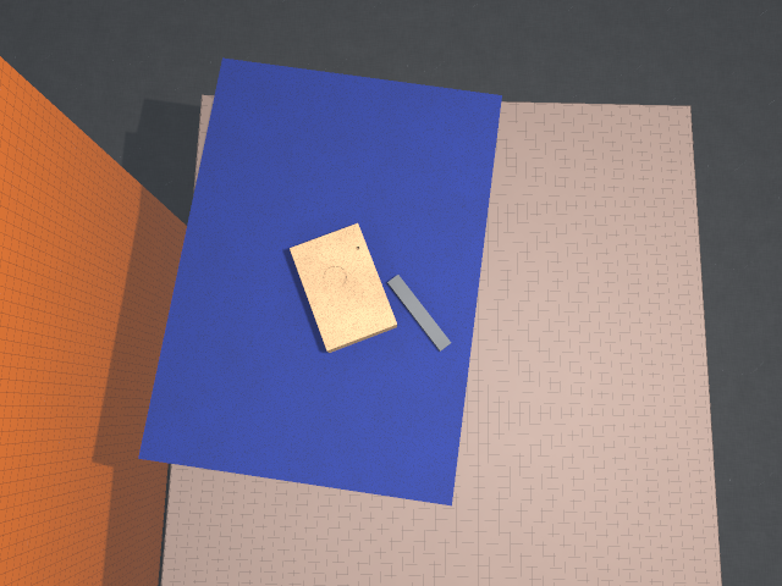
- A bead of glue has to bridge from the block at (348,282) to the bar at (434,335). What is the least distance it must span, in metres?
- 0.01 m
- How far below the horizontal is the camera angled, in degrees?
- 80°
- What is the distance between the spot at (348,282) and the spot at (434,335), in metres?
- 0.15 m
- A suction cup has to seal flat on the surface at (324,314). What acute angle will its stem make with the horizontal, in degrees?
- 90°
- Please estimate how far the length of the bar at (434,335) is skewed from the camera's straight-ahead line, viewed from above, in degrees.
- 37°
